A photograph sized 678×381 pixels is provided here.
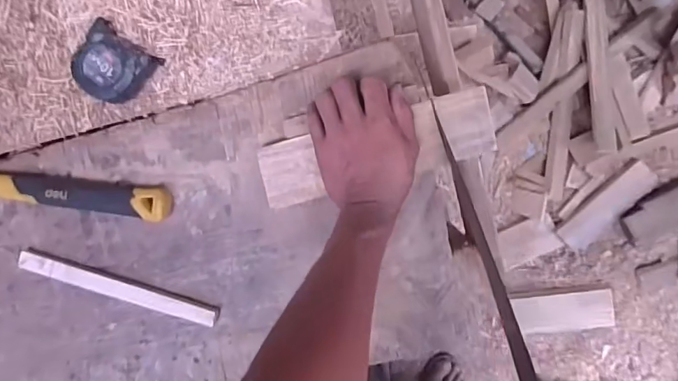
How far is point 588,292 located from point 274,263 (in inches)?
38.67

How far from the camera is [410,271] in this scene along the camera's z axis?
1.738ft

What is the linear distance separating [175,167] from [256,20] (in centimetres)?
20.7

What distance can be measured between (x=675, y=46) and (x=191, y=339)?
1103 mm

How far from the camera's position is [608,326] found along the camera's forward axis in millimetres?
1205

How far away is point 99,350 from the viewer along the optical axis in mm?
567

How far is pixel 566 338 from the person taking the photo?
4.091ft

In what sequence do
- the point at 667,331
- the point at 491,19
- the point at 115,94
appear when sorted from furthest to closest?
the point at 667,331
the point at 491,19
the point at 115,94

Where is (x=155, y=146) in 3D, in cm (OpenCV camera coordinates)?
(-22.5, -5.4, 53.7)

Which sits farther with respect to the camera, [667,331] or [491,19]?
[667,331]

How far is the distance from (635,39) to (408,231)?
0.897 metres

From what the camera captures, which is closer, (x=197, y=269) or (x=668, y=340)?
(x=197, y=269)

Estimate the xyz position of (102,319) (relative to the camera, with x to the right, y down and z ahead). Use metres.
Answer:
(-0.290, 0.156, 0.555)

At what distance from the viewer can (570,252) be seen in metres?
1.153

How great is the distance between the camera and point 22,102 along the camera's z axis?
0.561m

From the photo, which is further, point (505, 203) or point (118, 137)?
point (505, 203)

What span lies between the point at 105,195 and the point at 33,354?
0.226 meters

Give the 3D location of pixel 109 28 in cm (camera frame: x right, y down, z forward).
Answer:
(-28.1, -19.8, 52.3)

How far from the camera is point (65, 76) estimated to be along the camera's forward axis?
0.552 meters

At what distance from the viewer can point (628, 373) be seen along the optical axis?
4.078 feet

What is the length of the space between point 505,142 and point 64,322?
92.5 cm

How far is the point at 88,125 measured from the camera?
1.835 ft

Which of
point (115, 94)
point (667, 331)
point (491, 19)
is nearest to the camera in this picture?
point (115, 94)
